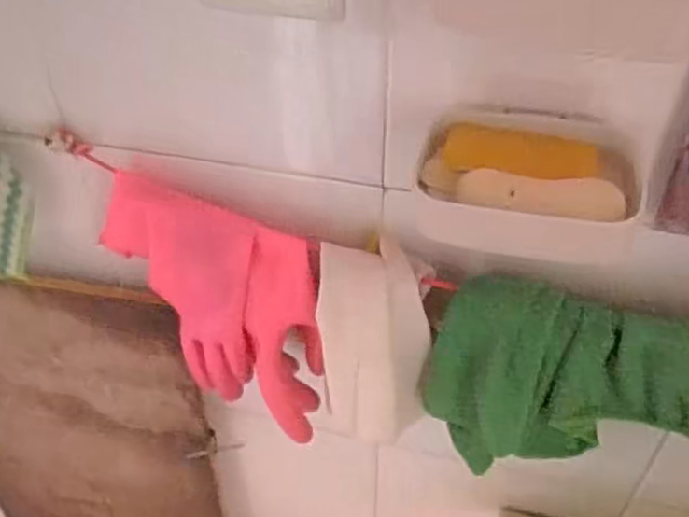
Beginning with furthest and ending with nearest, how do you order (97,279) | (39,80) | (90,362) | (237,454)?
(237,454) → (90,362) → (97,279) → (39,80)

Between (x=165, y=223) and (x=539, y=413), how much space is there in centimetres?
29.9

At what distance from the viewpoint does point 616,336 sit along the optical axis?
44.8cm

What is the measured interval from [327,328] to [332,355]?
2.1 cm

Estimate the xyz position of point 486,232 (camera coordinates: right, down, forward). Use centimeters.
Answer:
(7.7, -1.4, 36.6)

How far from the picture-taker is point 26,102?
1.676 ft

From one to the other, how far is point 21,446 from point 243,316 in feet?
1.516

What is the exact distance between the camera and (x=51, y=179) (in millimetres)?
539

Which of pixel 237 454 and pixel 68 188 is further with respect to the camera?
pixel 237 454

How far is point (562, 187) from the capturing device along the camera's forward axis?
0.355m

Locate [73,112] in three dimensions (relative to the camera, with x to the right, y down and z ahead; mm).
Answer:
(-205, -110, 513)

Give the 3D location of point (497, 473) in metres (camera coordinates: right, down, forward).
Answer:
(0.163, 0.230, 0.726)

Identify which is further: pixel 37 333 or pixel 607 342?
pixel 37 333

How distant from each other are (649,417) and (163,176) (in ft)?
1.232

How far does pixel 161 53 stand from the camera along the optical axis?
0.513 metres

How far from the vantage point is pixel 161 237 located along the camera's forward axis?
501mm

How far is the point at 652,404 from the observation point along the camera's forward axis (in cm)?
45.6

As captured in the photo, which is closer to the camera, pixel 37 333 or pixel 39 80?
pixel 39 80

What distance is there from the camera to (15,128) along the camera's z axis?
0.521 meters

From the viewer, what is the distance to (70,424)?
29.67 inches

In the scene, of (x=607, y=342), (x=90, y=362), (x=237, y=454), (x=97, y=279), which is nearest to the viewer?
(x=607, y=342)

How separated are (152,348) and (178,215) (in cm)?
20.4

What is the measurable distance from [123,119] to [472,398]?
13.29 inches
